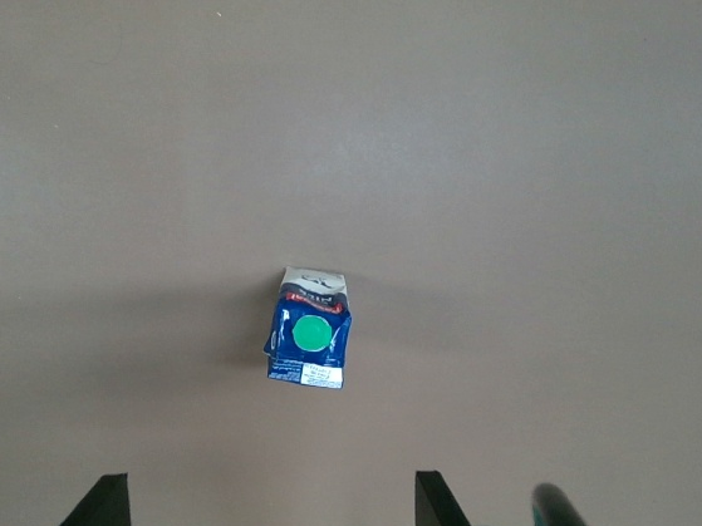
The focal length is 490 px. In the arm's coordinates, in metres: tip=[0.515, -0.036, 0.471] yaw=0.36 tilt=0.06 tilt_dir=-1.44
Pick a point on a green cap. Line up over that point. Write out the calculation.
Green cap: at (310, 332)
Where the gripper would land: (293, 315)
Error right in the picture ≈ 0.015 m
Error up in the picture ≈ -0.013 m
Picture right, in the arm's axes = (cos(yaw), sin(yaw)) = (cos(0.36), sin(0.36)) = (0.936, 0.352)
Picture up, in the arm's axes = (-sin(yaw), cos(yaw)) = (-0.352, 0.936)
Move = error right · picture right + error up · picture up = 0.015 · (0.936, 0.352) + (-0.013) · (-0.352, 0.936) = (0.019, -0.007) m
Target = tip + move = (0.515, -0.036) + (0.019, -0.007) = (0.534, -0.043) m
Length of the move = √(0.019² + (-0.007)²) = 0.02025 m
Already lined up (within 0.02 m)? 0.02025 ≥ 0.02, so no
